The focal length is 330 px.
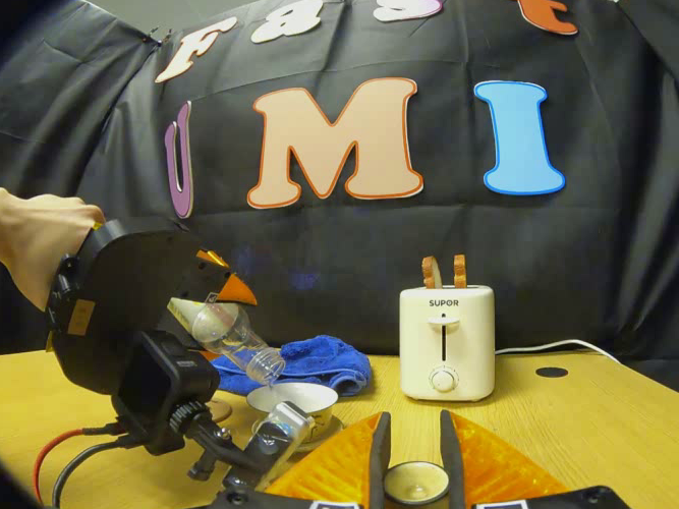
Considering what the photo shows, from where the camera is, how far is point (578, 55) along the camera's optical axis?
50.1 cm

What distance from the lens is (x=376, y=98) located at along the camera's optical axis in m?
0.640

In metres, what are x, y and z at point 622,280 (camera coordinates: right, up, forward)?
(0.556, -0.051, 0.460)

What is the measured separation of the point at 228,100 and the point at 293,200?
16.22 inches

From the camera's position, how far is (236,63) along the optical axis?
781mm

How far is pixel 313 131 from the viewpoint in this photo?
0.668m

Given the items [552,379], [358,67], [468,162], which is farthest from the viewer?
[358,67]

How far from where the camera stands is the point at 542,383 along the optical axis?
387 millimetres

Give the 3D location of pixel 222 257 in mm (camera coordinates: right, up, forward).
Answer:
(-288, -3, 756)

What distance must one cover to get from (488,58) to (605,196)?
1.509ft

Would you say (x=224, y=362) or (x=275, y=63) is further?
(x=275, y=63)

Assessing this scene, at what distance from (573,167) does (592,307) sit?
0.334 metres

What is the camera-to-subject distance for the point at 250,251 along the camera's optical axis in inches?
28.88

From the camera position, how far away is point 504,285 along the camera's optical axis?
0.560 metres

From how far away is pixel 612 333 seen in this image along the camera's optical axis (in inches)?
18.36

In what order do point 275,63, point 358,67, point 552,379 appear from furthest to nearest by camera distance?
point 275,63 → point 358,67 → point 552,379

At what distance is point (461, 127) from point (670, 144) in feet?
1.642

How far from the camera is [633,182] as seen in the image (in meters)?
0.445

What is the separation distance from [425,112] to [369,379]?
593 millimetres

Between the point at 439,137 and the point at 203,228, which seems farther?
the point at 203,228

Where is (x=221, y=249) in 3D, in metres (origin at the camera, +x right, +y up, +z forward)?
(-0.291, 0.016, 0.755)

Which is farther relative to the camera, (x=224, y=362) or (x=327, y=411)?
(x=224, y=362)

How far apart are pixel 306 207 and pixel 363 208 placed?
124 millimetres
